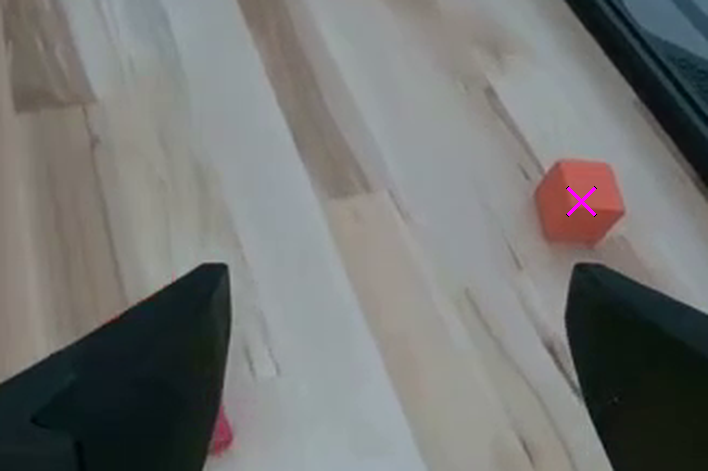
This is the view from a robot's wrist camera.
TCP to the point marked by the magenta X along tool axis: 8.7 inches
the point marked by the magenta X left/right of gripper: right
